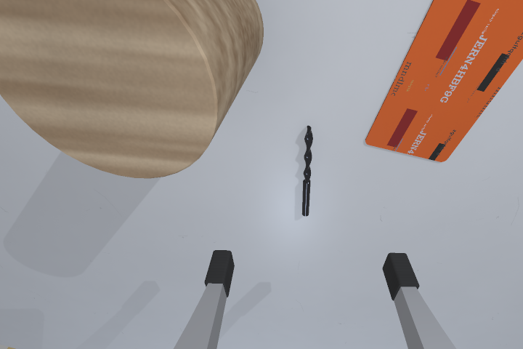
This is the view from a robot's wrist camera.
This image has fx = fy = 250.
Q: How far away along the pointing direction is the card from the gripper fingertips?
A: 0.053 m more.
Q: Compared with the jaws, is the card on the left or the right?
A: Looks like right.
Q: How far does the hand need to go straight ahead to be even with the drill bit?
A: 0.052 m along the approach axis.
